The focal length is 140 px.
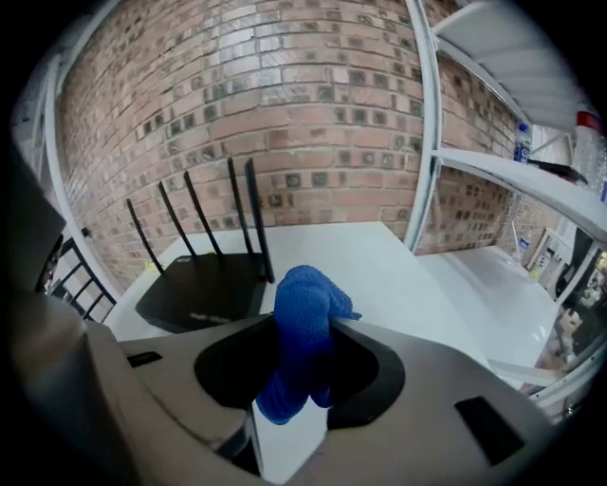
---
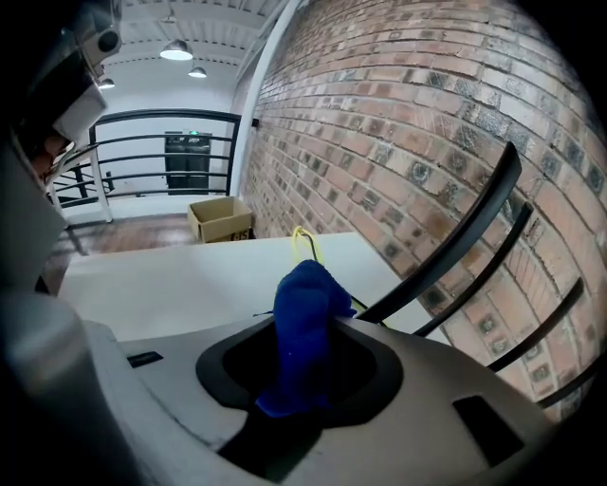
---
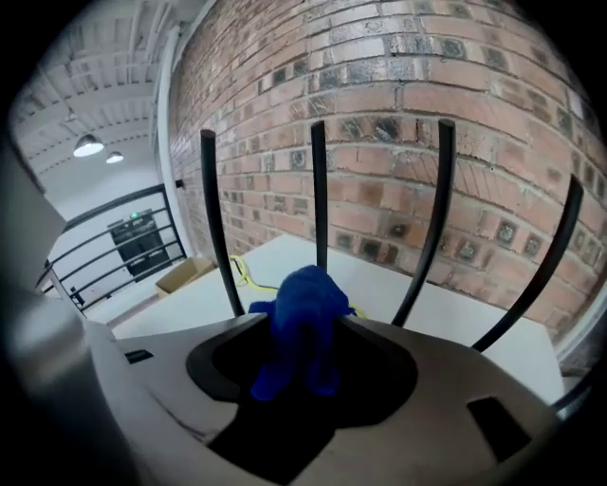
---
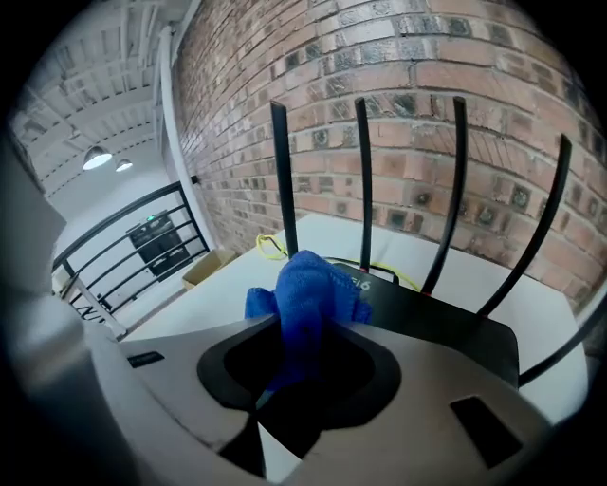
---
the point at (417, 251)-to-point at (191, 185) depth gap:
76.3 cm
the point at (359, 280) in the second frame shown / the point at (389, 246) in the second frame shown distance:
14.3 cm
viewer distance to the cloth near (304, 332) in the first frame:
7.7 cm
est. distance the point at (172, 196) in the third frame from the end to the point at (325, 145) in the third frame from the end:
162.4 cm
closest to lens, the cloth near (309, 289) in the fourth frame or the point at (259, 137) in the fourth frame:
The cloth near (309, 289) in the fourth frame
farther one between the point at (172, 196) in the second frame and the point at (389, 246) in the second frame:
The point at (172, 196) in the second frame
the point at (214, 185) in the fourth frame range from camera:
92.7 cm
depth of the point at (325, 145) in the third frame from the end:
46.1 cm
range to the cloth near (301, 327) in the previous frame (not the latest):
8.0 cm
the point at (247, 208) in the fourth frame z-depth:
74.2 cm
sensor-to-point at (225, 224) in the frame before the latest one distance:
72.2 cm
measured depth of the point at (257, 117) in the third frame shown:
33.6 cm
